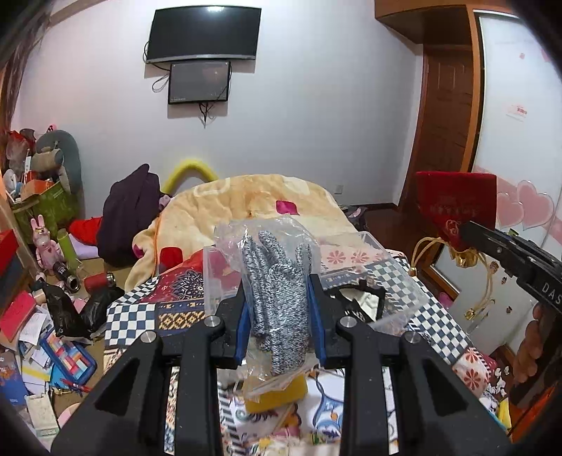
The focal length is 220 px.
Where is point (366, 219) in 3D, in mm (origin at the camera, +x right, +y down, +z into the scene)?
(858, -76, 2068)

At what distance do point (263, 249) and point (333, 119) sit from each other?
1.760 metres

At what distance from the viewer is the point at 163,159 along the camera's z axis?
128.3 centimetres

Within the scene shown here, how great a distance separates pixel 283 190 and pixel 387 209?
1.888m

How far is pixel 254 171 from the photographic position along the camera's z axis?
157.8cm

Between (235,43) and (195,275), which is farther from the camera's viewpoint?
(235,43)

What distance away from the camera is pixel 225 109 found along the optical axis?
1274mm

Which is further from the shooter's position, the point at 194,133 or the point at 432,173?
the point at 194,133

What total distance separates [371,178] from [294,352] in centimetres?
220.0

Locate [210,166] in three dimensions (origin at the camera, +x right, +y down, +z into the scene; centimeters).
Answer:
(-50.4, -42.9, 143.7)

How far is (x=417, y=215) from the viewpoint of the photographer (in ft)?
6.491

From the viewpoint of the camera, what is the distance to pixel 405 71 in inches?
58.99

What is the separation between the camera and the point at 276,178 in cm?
86.7

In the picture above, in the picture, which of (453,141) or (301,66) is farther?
(453,141)

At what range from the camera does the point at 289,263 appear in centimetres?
11.4

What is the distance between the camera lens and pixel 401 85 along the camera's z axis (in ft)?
5.165

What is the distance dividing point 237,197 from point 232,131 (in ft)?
2.719
